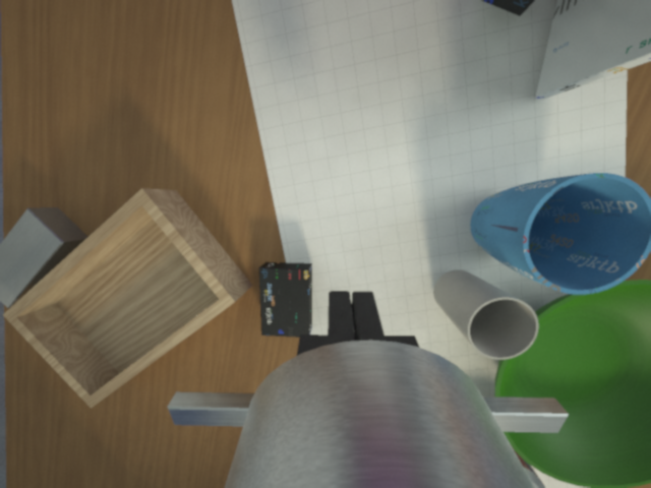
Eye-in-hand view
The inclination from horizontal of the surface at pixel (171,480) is 0°.
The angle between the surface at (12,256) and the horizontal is 0°.
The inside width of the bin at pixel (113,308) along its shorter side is 8cm.
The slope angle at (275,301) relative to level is 0°.
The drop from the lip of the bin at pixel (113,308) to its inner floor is 3cm.
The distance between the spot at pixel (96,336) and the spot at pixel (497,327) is 33cm.
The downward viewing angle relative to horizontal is 79°.
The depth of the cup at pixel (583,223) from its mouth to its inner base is 7cm.
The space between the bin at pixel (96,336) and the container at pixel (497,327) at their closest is 15cm.
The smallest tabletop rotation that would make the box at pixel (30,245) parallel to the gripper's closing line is 43°.
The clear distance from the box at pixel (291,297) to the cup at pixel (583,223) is 12cm.
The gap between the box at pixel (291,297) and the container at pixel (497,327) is 10cm.
